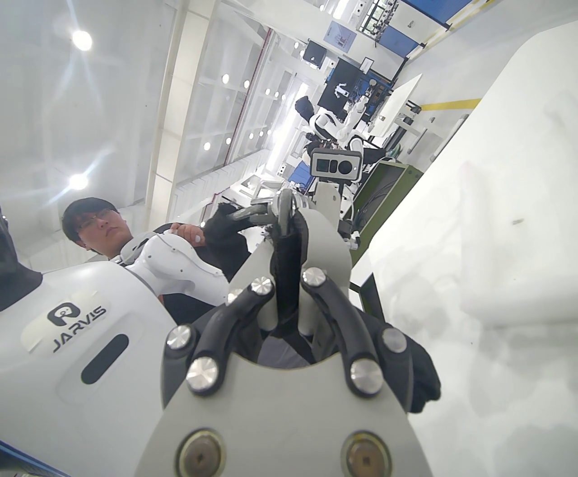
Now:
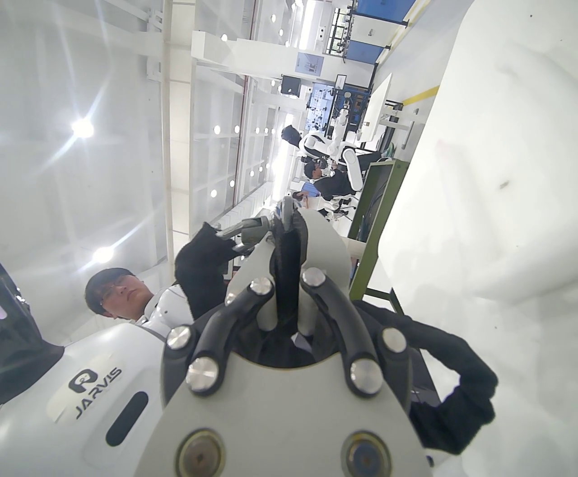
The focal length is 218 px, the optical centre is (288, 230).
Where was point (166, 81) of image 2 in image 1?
[183, 11]
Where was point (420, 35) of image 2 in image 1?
[458, 44]
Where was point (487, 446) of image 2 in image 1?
[442, 440]
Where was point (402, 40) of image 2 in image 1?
[438, 43]
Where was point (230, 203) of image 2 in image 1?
[222, 161]
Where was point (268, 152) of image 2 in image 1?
[272, 118]
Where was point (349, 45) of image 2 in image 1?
[385, 30]
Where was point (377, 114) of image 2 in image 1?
[395, 112]
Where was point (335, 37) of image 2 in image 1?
[372, 16]
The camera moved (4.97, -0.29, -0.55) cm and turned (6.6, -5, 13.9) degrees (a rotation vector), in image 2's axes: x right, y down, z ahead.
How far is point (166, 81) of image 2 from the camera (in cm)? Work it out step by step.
In image 1: (183, 11)
Lens distortion: too large to triangulate
Estimated depth ≈ 342.9 cm
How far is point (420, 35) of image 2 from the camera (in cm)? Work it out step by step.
In image 1: (458, 44)
Lens distortion: too large to triangulate
Estimated depth ≈ 288.5 cm
